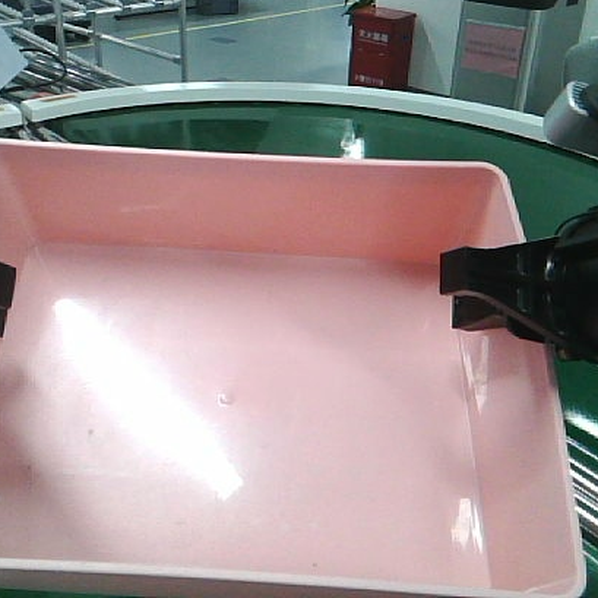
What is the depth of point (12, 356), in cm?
46.7
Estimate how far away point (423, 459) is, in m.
0.427
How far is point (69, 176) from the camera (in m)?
0.455
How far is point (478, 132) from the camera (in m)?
1.604
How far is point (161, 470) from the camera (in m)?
0.423
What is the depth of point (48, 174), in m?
0.455
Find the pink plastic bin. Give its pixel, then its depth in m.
(215, 370), 0.459 m
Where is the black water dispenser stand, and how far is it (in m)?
(496, 31), 3.279 m
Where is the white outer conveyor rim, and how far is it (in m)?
(497, 113), 1.596 m
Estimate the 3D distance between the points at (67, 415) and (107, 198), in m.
0.140
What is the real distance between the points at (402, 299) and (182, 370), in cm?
15.7
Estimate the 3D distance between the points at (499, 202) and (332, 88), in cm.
136.2
